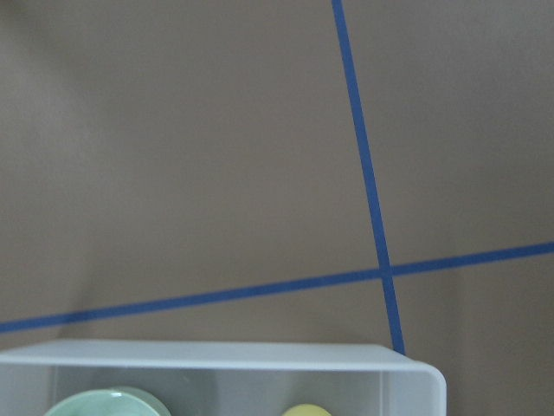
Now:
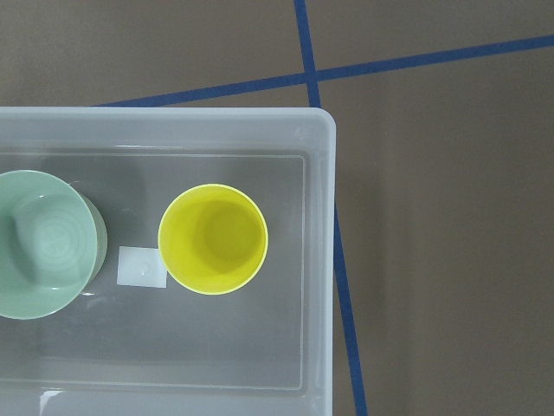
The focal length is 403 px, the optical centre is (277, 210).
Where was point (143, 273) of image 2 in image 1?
out of view
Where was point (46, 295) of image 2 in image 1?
out of view
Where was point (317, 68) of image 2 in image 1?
[392, 263]
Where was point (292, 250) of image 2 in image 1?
out of view
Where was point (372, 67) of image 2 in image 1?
[446, 262]
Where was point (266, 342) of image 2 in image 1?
out of view
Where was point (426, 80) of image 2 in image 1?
[500, 276]
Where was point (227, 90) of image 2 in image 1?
[302, 284]
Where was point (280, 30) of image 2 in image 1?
[354, 225]
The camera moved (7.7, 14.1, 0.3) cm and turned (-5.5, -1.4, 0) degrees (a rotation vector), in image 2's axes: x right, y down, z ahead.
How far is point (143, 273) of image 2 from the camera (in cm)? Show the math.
Match in image 1: out of view, so can't triangulate
Depth by eye ≈ 36.4 cm
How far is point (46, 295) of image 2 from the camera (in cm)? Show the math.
Match in image 1: out of view, so can't triangulate
Depth by eye ≈ 35.8 cm
